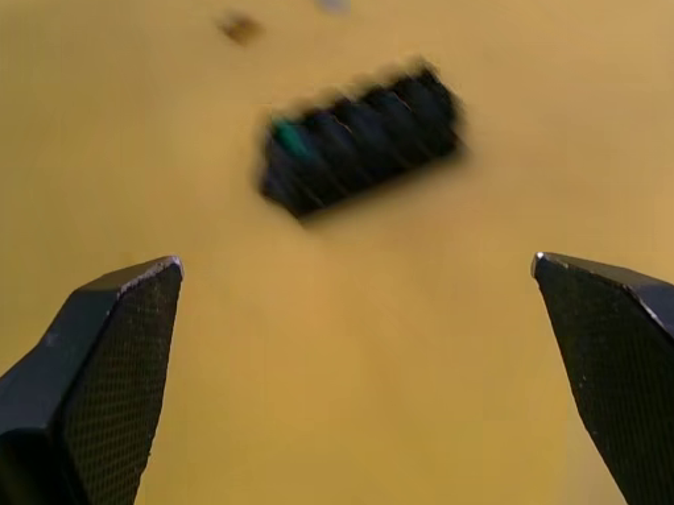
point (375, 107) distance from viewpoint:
23.8 cm.
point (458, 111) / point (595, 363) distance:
18.5 cm.
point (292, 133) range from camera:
23.0 cm.
